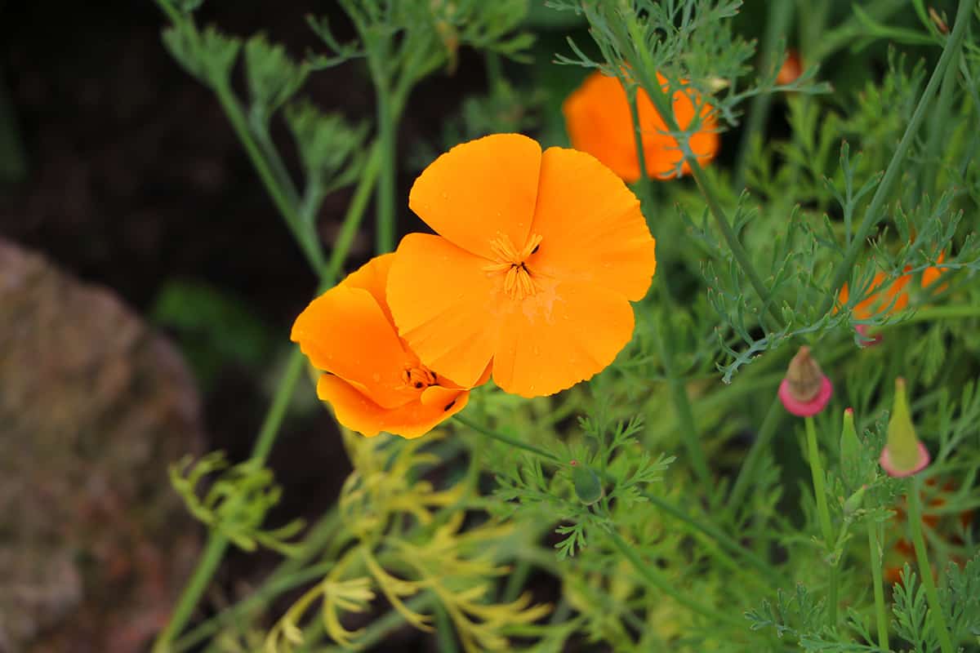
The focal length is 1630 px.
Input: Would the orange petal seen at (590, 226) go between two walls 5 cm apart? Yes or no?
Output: Yes.
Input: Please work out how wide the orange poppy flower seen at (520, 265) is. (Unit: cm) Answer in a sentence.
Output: To fit around the orange poppy flower seen at (520, 265), the fingers should spread 6.0 cm.
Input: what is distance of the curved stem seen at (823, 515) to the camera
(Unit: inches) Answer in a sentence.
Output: The curved stem seen at (823, 515) has a depth from the camera of 14.4 in.
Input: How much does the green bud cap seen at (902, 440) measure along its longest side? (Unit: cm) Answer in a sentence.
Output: The true length of the green bud cap seen at (902, 440), not its pixel size, is 2.0 cm.
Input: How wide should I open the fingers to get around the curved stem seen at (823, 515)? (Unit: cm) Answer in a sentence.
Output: The span of the curved stem seen at (823, 515) from edge to edge is 0.3 cm.
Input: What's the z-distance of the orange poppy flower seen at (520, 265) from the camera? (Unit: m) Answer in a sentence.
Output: Relative to the camera, the orange poppy flower seen at (520, 265) sits at a depth of 0.375 m.
